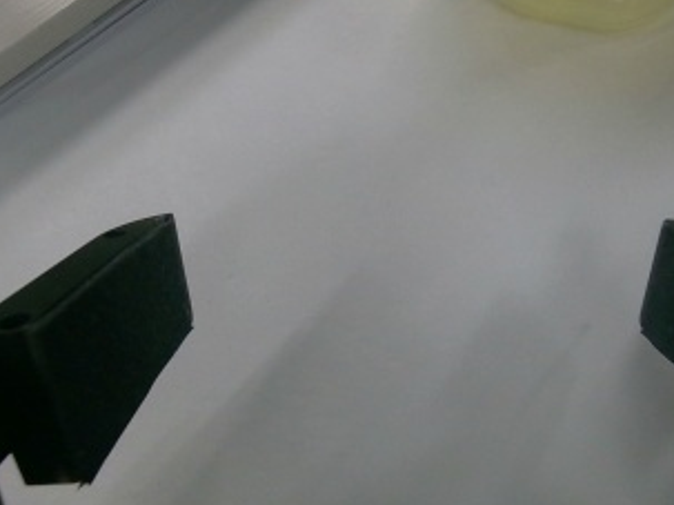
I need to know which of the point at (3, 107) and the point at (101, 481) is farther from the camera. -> point at (3, 107)
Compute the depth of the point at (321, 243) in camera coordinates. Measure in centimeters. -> 13.9
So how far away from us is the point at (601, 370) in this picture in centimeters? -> 10.8
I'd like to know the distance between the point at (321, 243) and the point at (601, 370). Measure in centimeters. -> 7.9
